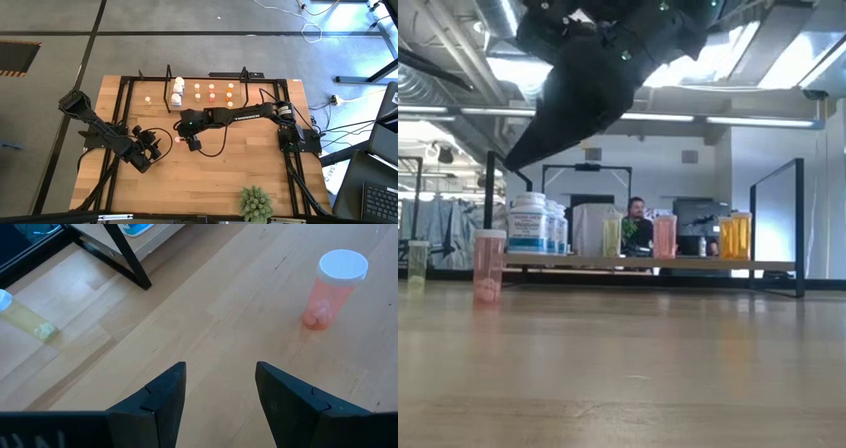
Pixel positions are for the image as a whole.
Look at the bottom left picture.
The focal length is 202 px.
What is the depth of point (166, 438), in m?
0.071
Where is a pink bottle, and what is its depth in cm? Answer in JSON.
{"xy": [333, 289], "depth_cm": 13.6}
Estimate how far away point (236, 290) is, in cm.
22.0
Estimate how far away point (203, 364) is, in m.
0.182
